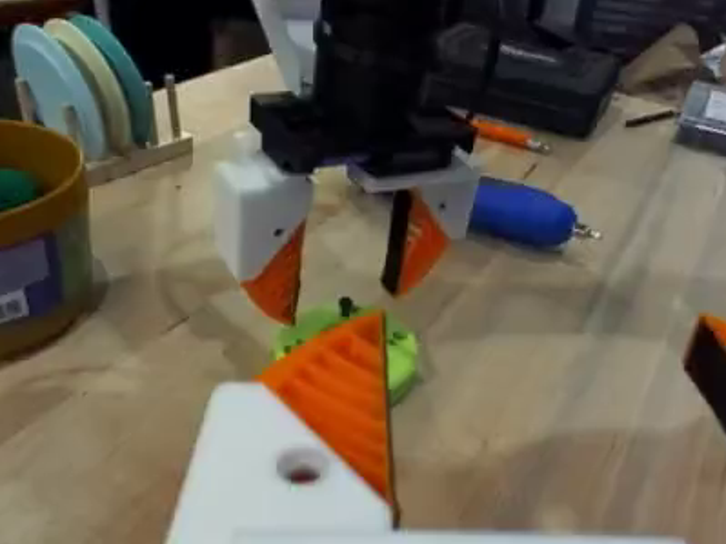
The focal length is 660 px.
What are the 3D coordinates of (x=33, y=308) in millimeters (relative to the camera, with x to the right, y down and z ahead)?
(-188, 21, 386)

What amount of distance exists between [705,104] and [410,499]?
0.699 metres

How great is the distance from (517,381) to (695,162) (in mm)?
472

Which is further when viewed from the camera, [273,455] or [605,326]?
[605,326]

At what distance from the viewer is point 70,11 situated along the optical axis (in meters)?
1.488

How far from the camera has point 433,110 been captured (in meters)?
0.348

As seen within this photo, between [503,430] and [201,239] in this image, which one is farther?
[201,239]

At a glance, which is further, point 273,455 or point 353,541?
point 273,455

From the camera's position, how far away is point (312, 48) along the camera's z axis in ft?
1.113

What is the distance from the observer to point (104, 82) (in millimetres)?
553

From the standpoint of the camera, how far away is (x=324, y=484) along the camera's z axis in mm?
123

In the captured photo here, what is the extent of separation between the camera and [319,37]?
0.314 metres

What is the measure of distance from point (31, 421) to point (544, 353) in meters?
0.313

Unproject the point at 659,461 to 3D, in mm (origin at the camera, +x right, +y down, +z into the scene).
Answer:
(171, 109, 371)

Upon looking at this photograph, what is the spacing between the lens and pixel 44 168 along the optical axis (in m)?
0.450

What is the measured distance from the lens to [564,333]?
463 mm

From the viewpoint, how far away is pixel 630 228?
60.0 cm

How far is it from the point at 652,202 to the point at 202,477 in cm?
61.9

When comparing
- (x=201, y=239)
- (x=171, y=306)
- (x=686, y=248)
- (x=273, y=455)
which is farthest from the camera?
(x=686, y=248)

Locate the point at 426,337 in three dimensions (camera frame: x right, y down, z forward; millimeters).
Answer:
(44, 45, 446)

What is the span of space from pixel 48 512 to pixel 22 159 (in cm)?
24.4

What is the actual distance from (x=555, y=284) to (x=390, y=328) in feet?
0.540

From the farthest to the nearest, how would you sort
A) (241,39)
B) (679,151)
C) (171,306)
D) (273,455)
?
(241,39) → (679,151) → (171,306) → (273,455)
